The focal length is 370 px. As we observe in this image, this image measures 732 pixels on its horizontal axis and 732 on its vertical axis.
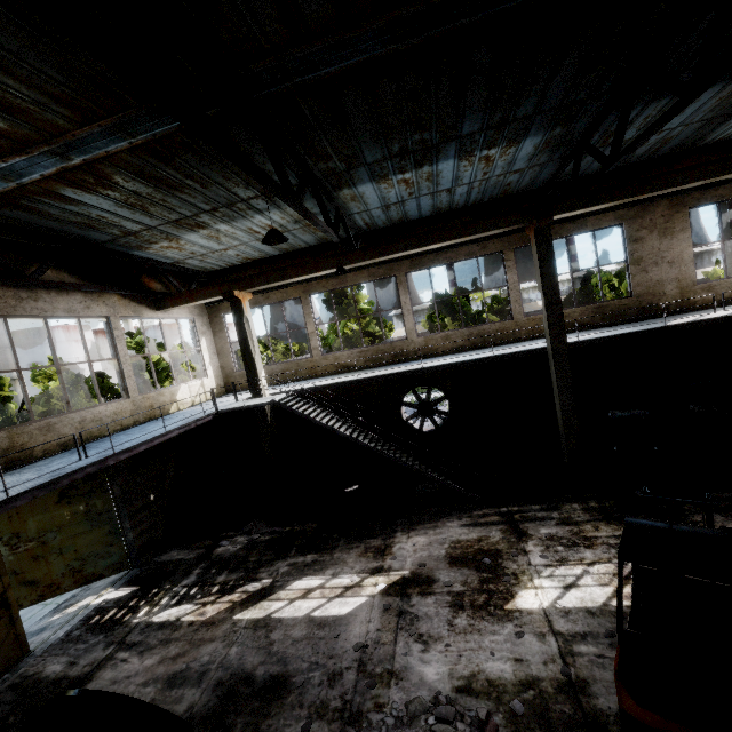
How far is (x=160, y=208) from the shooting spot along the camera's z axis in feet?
30.5

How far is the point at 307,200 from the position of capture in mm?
10523

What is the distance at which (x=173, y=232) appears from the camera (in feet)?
36.0

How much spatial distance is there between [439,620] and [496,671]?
1355 mm

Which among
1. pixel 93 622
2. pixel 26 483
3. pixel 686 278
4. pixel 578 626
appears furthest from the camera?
pixel 686 278

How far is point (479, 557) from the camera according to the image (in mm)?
8430

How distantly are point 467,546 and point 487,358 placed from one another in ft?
19.0

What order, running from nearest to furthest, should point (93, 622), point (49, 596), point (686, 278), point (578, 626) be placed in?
point (578, 626)
point (93, 622)
point (49, 596)
point (686, 278)

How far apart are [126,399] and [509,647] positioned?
38.7ft

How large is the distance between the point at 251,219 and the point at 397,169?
4589mm

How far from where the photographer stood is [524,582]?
7.41 m

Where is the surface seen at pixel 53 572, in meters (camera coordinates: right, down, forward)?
(-8.72, 5.76, 10.20)

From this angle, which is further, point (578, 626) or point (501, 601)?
point (501, 601)

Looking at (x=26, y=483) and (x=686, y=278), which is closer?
(x=26, y=483)

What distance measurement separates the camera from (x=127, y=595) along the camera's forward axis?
968 cm

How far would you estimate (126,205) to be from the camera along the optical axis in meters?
8.79

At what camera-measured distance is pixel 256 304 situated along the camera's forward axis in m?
15.8

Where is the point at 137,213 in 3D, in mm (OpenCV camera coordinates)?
(-5801, -3882, 9305)

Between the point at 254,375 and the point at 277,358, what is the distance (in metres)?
66.8

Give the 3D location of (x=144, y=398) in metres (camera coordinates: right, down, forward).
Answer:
(-7.34, 1.08, 12.13)

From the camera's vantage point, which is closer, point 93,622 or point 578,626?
point 578,626

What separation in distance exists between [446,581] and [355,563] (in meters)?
2.40

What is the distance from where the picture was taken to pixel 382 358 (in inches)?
595
